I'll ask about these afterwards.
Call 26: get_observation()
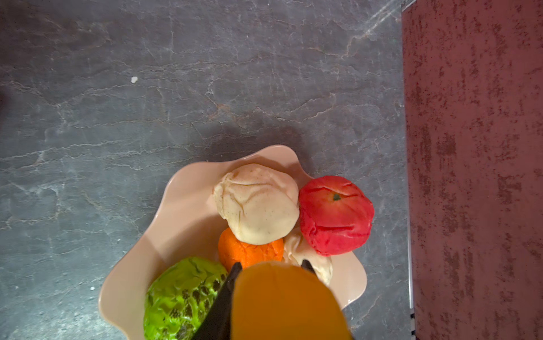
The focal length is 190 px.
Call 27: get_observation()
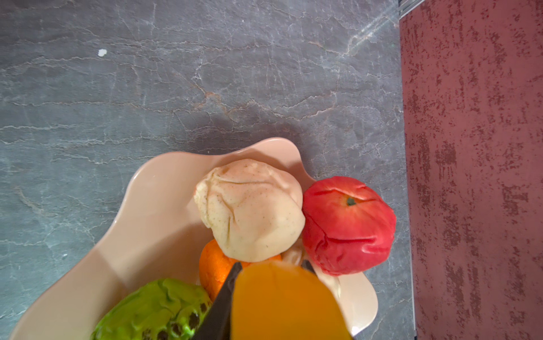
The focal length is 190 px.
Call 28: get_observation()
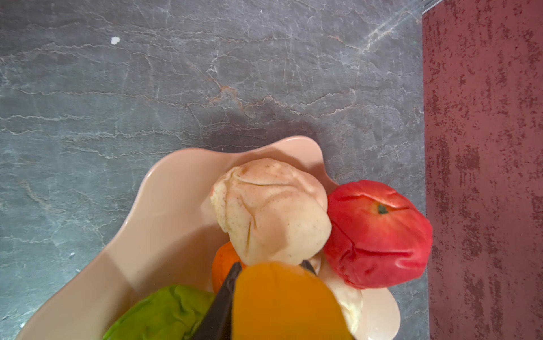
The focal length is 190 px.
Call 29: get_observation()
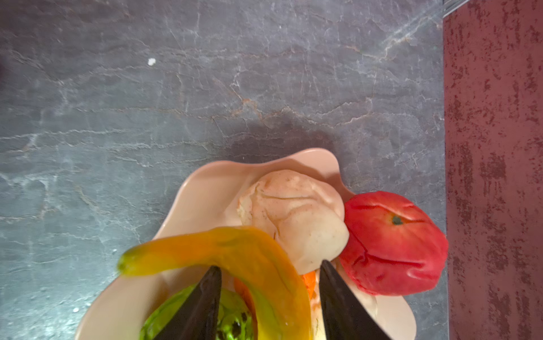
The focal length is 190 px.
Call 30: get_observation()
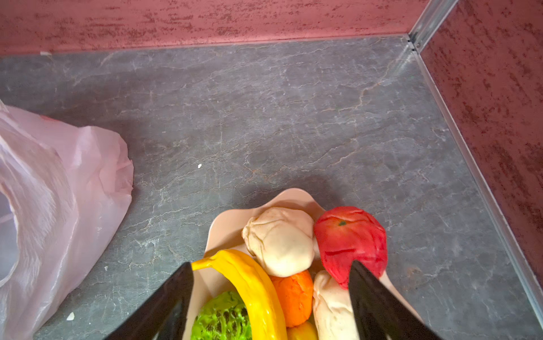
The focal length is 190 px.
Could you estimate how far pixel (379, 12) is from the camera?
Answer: 0.427 m
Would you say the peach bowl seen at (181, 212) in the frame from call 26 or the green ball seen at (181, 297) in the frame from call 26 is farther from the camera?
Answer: the peach bowl
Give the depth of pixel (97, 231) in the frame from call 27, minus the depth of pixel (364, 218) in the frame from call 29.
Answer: 0.020 m
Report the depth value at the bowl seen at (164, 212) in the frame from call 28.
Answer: 0.123 m
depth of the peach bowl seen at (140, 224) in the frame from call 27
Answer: 0.132 m
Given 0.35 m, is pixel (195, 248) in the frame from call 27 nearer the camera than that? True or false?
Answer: true
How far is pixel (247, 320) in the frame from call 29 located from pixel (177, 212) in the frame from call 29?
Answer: 0.078 m
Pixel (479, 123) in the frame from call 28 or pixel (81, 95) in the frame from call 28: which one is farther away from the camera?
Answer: pixel (479, 123) in the frame from call 28
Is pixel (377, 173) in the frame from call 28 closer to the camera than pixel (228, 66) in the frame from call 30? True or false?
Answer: true
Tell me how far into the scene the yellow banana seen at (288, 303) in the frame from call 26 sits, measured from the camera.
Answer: 0.063 m
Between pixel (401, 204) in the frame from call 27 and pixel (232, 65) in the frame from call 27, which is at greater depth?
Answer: pixel (401, 204) in the frame from call 27
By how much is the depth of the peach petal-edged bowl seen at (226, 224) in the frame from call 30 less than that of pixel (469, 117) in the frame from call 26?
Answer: 0.113 m
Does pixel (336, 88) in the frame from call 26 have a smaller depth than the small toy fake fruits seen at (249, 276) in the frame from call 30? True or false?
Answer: false
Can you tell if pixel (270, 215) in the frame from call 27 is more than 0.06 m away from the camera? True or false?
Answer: true
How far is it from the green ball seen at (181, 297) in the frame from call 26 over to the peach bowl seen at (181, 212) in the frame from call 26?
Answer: 0.066 m
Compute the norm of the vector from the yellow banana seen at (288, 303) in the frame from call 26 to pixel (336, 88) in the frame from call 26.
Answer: 0.316 m
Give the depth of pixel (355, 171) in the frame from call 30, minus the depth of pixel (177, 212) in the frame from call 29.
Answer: 0.190 m
